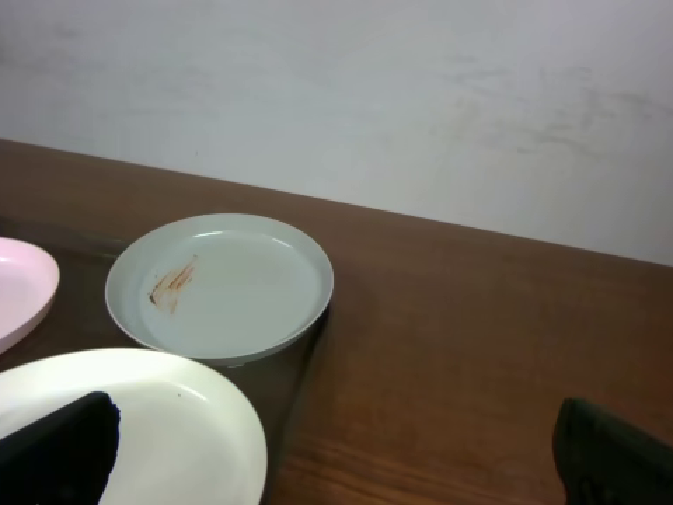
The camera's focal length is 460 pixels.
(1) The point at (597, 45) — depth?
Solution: Roughly 19.5 inches
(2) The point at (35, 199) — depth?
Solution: Roughly 21.5 inches
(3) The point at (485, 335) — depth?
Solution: Roughly 16.2 inches
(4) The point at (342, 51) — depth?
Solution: Roughly 21.8 inches
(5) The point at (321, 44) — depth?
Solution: Roughly 21.8 inches
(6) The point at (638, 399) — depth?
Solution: Roughly 14.2 inches
